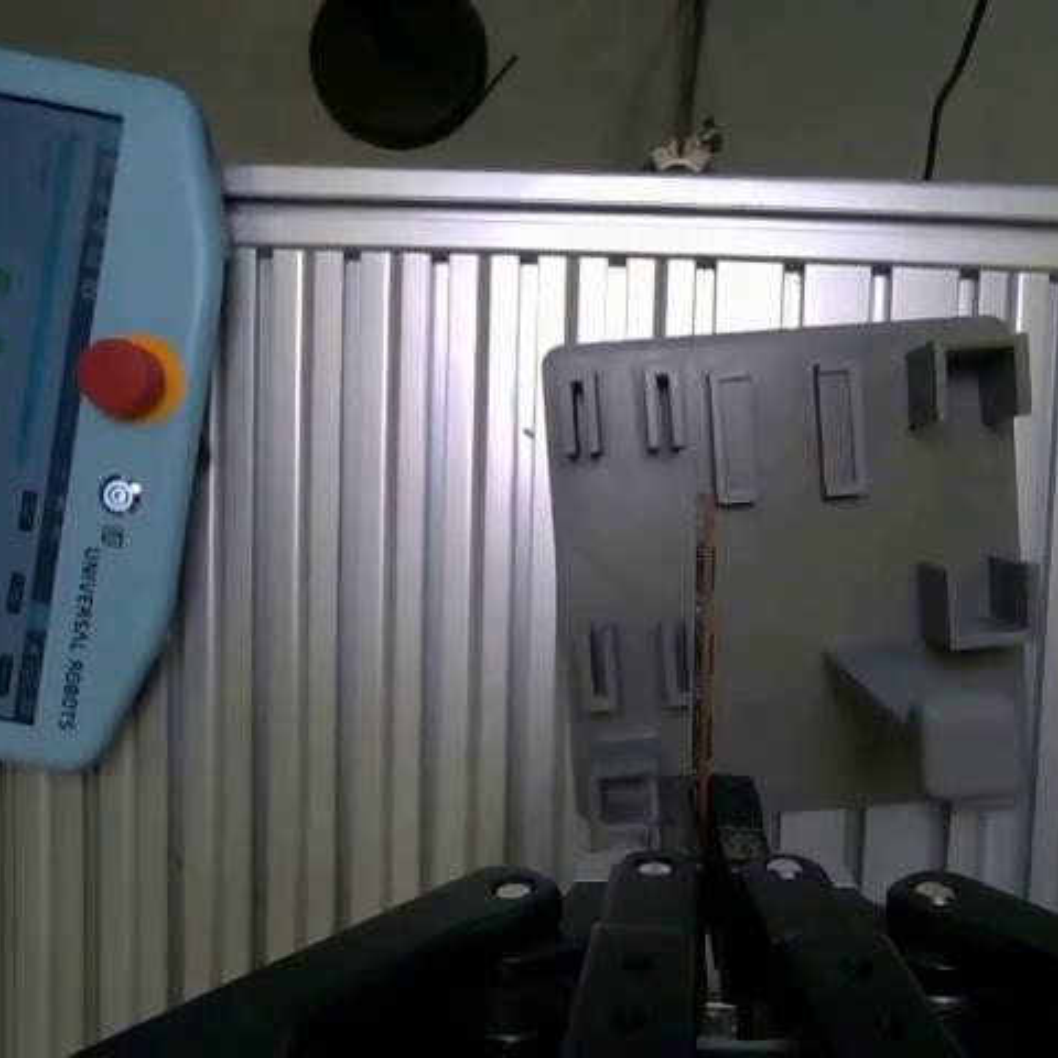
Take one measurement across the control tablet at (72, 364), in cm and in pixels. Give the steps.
Actual size ≈ 29.3 cm
Edges: (72, 65), (72, 768)
Apparent size = 768 - 65 = 703 px
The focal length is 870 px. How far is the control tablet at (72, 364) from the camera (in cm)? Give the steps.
Distance = focal length · actual size / apparent size = 870 · 29.3 / 703 = 36.3 cm
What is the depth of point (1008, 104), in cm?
119.4
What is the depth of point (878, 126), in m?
1.190
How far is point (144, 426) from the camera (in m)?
0.360
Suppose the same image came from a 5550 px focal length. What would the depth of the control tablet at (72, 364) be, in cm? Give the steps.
Distance = focal length · actual size / apparent size = 5550 · 29.3 / 703 = 231.3 cm
